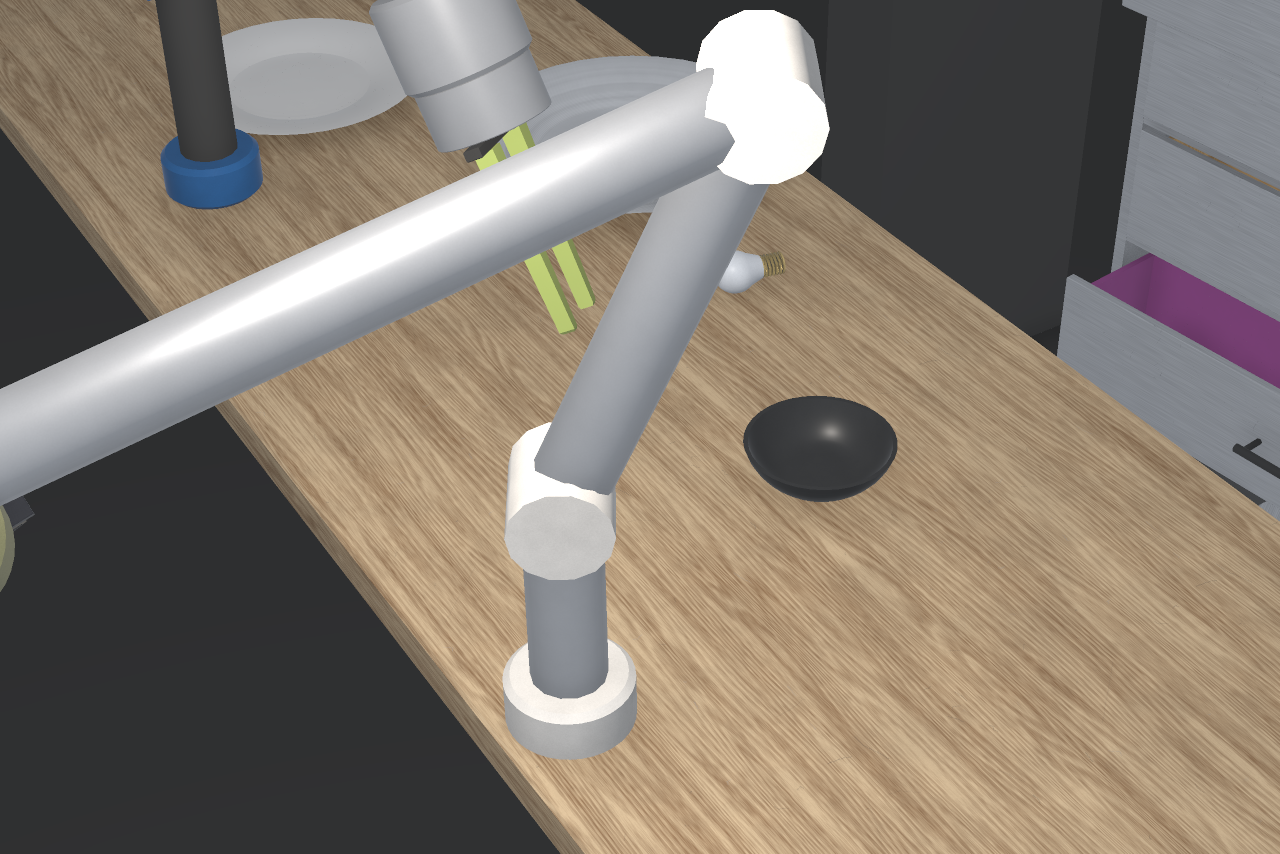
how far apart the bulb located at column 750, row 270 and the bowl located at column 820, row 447 About 0.19 m
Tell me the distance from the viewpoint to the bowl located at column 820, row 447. About 1.38 m
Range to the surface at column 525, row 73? About 1.13 m
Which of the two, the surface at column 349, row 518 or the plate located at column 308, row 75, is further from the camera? The plate located at column 308, row 75
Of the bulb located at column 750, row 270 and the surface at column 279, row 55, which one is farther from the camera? The surface at column 279, row 55
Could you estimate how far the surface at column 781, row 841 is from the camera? About 1.12 m
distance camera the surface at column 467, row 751 About 2.44 m
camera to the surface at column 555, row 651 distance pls About 1.13 m
